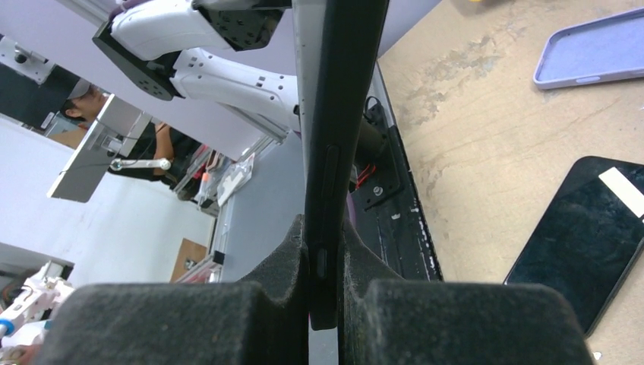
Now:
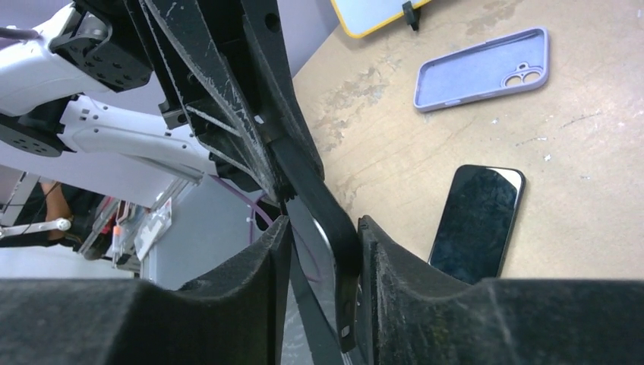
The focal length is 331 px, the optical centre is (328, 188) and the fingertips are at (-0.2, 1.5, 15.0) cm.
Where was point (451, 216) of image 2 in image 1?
[557, 214]
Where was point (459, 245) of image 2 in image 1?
[561, 250]
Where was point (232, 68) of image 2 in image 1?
out of view
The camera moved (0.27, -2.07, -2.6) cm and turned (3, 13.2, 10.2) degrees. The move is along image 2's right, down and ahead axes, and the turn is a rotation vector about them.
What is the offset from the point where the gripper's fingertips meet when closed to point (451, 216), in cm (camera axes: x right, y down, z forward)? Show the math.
Same point in image 1: (557, 214)
Lens distortion: small
Without the rotation = (557, 214) rotated by (-3, -13.2, -10.2) degrees = (461, 197)
Parallax in y = 197 − 216 = -19 px
Pixels from centre = 197 − 188 = 9 px
Depth = (focal length × move down − pixels from centre × move ahead) ÷ parallax = (331 × (-2.07) − 9 × (-2.6)) ÷ (-19) = (-685.17 − (-23.4)) ÷ (-19) = -661.77 ÷ (-19) = 34.8 cm
Right of the camera = (x − centre x) × depth ÷ focal length = (451 − 328) × 34.8 ÷ 331 = 12.9 cm
Down from the camera = (y − centre y) × depth ÷ focal length = (216 − 188) × 34.8 ÷ 331 = 2.9 cm
Offset = (right, down, depth) − fingertips = (12.9, 2.9, 34.8) − (-0.2, 1.5, 15.0) = (13.1, 1.4, 19.8) cm
Would closing now pinch that exact spot? no
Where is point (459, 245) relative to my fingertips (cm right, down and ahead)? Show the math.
Same point in image 1: (561, 250)
Lens distortion: small
Without the rotation = (561, 250) rotated by (-3, -13.2, -10.2) degrees = (470, 228)
Parallax in y = 228 − 245 = -17 px
Pixels from centre = 228 − 188 = 40 px
Depth = (focal length × move down − pixels from centre × move ahead) ÷ parallax = (331 × (-2.07) − 40 × (-2.6)) ÷ (-17) = (-685.17 − (-104)) ÷ (-17) = -581.17 ÷ (-17) = 34.2 cm
Right of the camera = (x − centre x) × depth ÷ focal length = (459 − 328) × 34.2 ÷ 331 = 13.5 cm
Down from the camera = (y − centre y) × depth ÷ focal length = (245 − 188) × 34.2 ÷ 331 = 5.9 cm
Offset = (right, down, depth) − fingertips = (13.5, 5.9, 34.2) − (-0.2, 1.5, 15.0) = (13.7, 4.4, 19.2) cm
Would closing now pinch that exact spot? no
